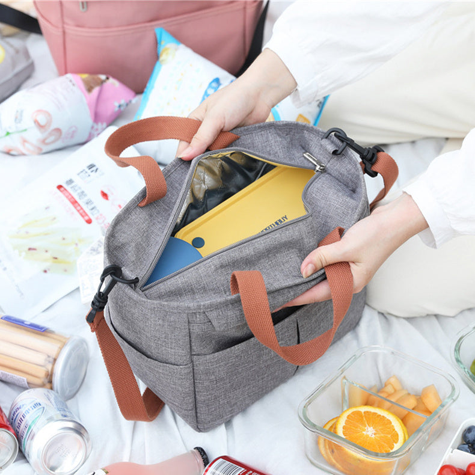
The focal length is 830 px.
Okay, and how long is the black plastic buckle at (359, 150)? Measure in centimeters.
About 6.5 centimetres.
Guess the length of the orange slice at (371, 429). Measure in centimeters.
About 6.4 centimetres.
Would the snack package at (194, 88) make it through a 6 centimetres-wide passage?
No.
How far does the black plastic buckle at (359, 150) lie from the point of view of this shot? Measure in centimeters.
About 82.4 centimetres.
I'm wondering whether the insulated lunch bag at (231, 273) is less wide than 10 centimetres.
No.
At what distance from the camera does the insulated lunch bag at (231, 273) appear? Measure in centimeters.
About 75.2 centimetres.
